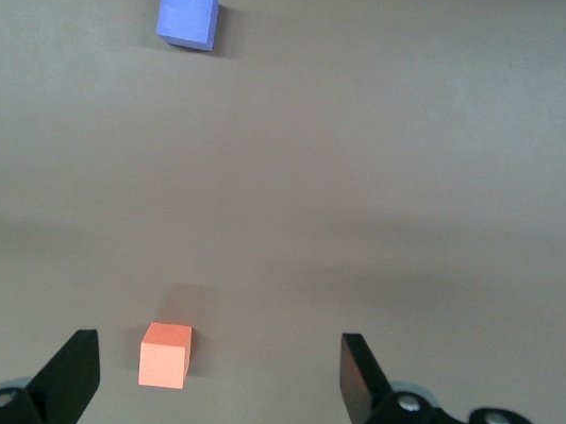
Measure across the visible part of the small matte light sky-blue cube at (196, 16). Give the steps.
Actual size ≈ 6.4 cm
Edge pixels: (160, 11), (216, 20)
Size in the image = √((216 − 160)² + (20 − 11)²) = 57 px
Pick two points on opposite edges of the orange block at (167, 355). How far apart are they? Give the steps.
Actual size ≈ 6.4 cm
Edge pixels: (141, 353), (188, 357)
Size in the image = √((188 − 141)² + (357 − 353)²) = 47 px
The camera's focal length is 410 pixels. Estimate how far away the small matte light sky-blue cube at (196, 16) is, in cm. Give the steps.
Distance from the camera = focal length × actual size / size in the image = 410 × 6.4 / 57 = 46.0 cm
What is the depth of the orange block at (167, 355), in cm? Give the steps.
Distance from the camera = focal length × actual size / size in the image = 410 × 6.4 / 47 = 55.8 cm
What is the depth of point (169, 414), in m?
0.633
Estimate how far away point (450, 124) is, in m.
0.552
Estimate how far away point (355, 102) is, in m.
0.547
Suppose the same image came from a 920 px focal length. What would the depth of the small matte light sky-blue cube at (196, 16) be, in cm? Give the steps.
Distance from the camera = focal length × actual size / size in the image = 920 × 6.4 / 57 = 103.3 cm
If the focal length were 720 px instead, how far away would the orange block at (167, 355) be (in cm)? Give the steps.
Distance from the camera = focal length × actual size / size in the image = 720 × 6.4 / 47 = 98.0 cm
